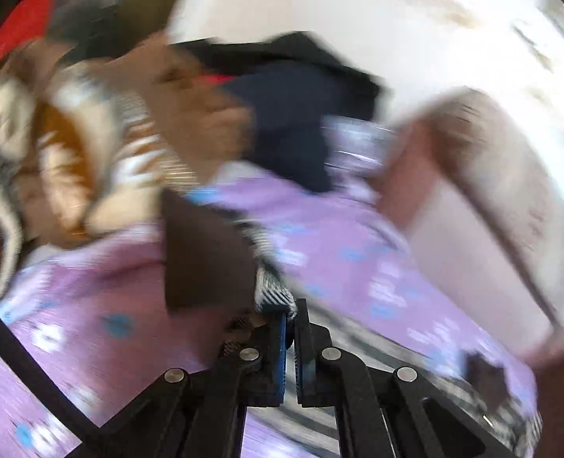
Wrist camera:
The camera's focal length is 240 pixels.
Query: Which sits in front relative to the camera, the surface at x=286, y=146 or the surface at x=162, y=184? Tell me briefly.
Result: Closer: the surface at x=162, y=184
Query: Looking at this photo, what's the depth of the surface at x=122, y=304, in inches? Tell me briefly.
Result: Close to 6.6in.
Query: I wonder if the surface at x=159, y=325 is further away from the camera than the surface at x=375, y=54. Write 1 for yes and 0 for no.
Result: 0
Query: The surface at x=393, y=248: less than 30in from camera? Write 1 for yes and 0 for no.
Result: 1
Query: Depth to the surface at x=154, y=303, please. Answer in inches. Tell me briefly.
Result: Somewhere near 7.2in.
